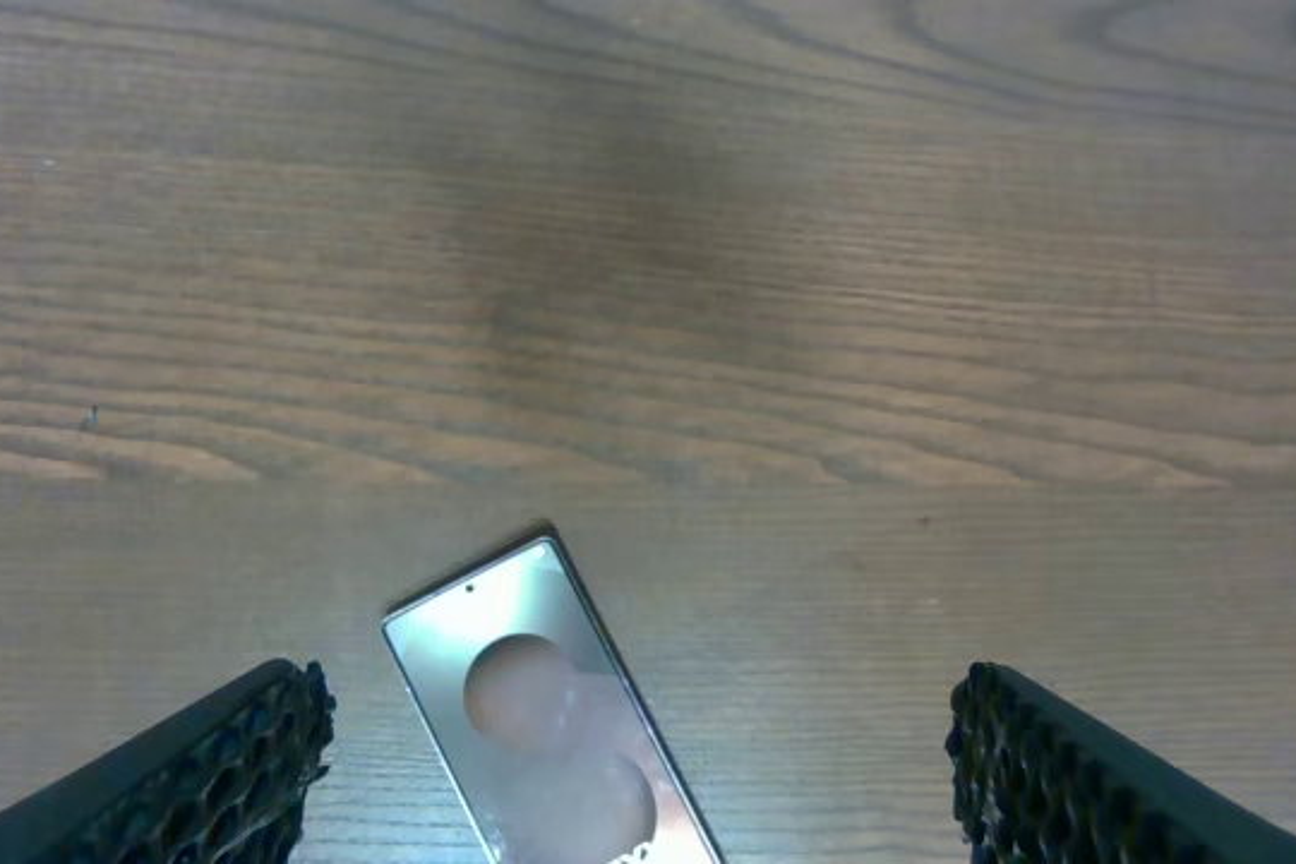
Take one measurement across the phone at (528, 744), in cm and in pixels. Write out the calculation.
Real size ≈ 7.9 cm
Edge pixels: (455, 781), (635, 691)
Size in the image = √((635 − 455)² + (781 − 691)²) = 201 px
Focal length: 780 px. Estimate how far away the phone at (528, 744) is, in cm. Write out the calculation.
Depth = focal length × real size ÷ size in the image = 780 × 7.9 ÷ 201 = 30.7 cm
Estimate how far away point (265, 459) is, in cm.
31.8
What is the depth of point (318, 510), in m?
0.318
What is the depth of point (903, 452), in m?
0.358
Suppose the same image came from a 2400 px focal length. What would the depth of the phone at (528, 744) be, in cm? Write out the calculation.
Depth = focal length × real size ÷ size in the image = 2400 × 7.9 ÷ 201 = 94.3 cm
